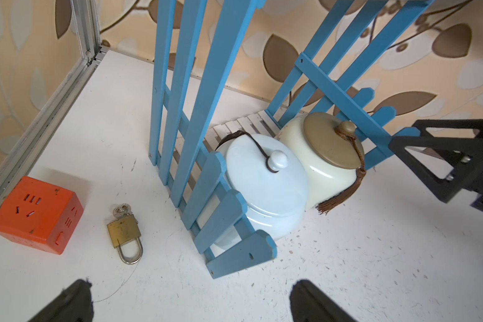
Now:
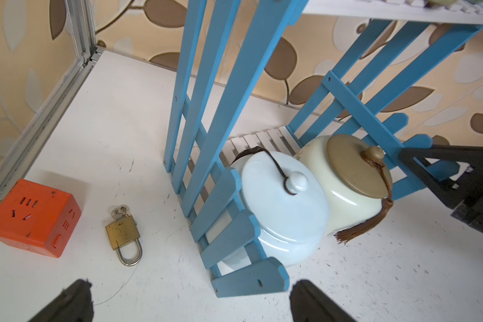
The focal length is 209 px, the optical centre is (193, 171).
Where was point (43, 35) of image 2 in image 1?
[49, 34]
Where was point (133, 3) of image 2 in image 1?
[138, 4]
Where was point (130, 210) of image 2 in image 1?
[131, 209]
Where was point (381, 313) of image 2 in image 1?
[379, 317]
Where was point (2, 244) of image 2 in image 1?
[6, 240]
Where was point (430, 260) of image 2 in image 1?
[430, 265]
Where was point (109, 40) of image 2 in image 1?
[113, 39]
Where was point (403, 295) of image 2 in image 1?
[402, 300]
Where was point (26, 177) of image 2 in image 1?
[29, 175]
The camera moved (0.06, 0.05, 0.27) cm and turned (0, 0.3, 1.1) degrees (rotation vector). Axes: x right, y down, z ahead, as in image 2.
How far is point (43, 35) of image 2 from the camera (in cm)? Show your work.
Same point in image 1: (49, 34)
Lens distortion: small, but non-square pixels can throw off triangulation
Depth by eye ≈ 36.3 cm
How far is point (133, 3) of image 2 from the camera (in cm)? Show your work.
Same point in image 1: (138, 4)
Lens distortion: small, but non-square pixels can throw off triangulation
Depth by eye ≈ 42.1 cm
